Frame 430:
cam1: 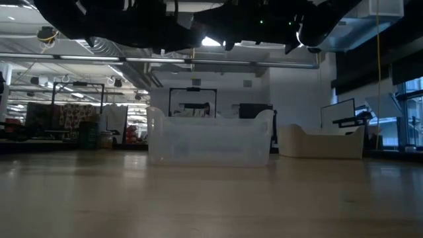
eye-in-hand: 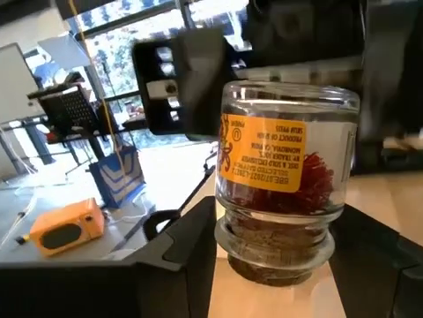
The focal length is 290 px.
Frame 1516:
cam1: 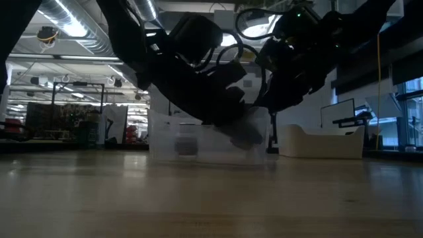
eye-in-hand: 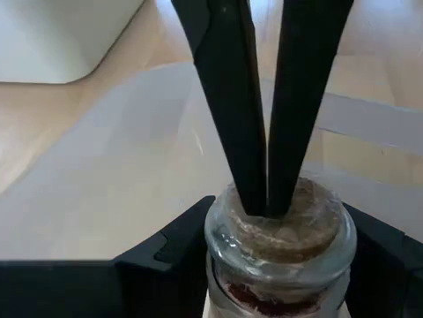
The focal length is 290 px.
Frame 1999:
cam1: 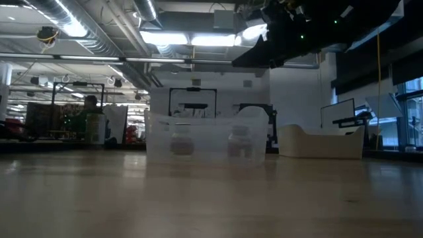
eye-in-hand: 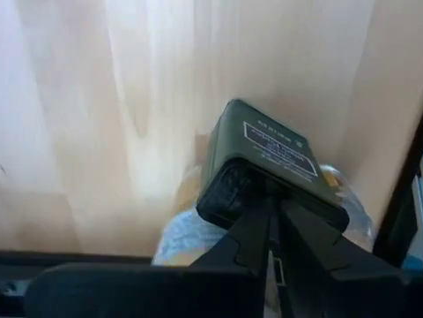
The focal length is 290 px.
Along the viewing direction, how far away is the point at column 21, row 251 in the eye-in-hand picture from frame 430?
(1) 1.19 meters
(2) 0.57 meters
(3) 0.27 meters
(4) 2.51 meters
4
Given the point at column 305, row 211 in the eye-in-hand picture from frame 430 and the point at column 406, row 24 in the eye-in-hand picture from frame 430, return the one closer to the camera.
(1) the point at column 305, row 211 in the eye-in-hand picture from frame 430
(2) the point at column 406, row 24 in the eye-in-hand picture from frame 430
1
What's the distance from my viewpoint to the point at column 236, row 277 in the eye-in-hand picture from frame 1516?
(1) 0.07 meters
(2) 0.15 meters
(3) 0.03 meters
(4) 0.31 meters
1
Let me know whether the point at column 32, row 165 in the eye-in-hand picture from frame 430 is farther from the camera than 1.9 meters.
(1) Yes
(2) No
1
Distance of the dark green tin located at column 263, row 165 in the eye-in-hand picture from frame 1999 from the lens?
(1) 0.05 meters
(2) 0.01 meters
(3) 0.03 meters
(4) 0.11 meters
4
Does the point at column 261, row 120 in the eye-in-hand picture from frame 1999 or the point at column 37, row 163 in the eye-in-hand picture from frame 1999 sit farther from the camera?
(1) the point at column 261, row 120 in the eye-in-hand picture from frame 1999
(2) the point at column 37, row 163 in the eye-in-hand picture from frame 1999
2
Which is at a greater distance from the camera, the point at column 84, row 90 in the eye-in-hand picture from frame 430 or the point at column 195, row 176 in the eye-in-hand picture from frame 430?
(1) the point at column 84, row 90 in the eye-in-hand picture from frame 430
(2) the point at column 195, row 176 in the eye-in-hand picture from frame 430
2
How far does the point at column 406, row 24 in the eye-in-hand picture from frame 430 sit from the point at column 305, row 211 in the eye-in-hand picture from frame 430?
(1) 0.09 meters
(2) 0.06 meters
1
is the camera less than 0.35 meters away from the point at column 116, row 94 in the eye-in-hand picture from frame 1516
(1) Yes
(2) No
1
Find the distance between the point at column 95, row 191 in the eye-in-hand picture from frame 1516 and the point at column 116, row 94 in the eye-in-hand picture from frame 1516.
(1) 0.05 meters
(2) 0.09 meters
2
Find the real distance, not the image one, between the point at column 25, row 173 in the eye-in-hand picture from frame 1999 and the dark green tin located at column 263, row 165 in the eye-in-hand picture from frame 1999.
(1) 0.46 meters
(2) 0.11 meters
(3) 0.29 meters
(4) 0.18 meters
4
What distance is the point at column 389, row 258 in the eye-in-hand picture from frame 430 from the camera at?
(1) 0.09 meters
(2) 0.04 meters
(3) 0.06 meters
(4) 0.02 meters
3
